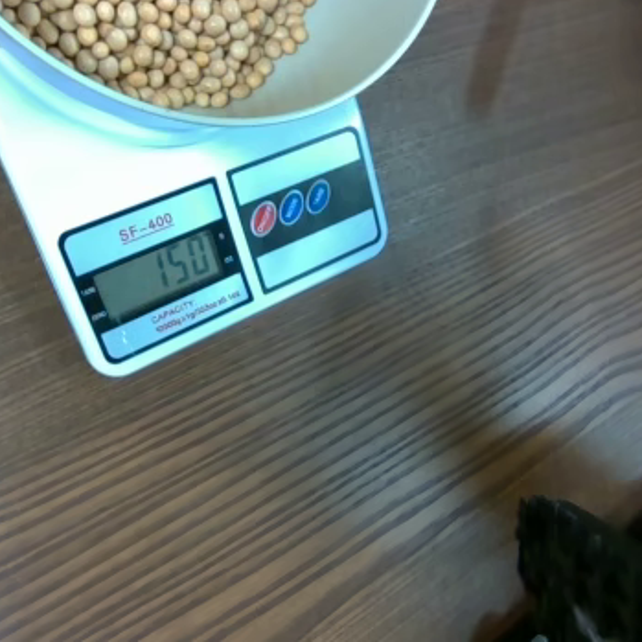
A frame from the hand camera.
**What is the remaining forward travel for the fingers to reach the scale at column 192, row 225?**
The scale at column 192, row 225 is 16.3 centimetres ahead.

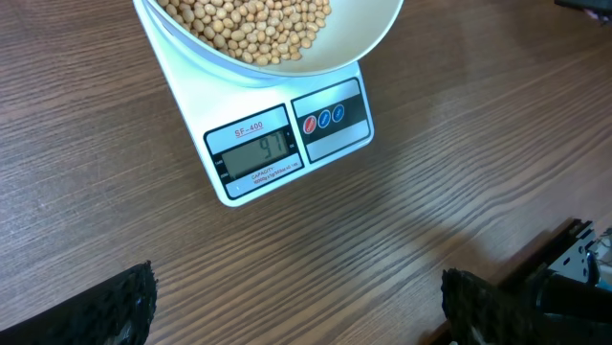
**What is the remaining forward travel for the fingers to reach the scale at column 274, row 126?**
The scale at column 274, row 126 is 16.5 centimetres ahead.

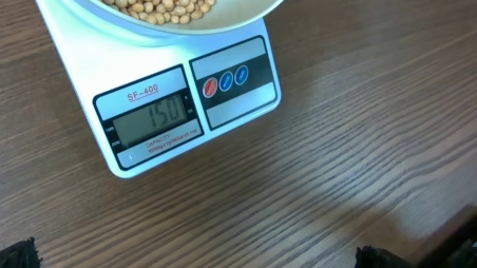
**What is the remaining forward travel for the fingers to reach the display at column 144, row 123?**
The display at column 144, row 123 is 14.9 centimetres ahead.

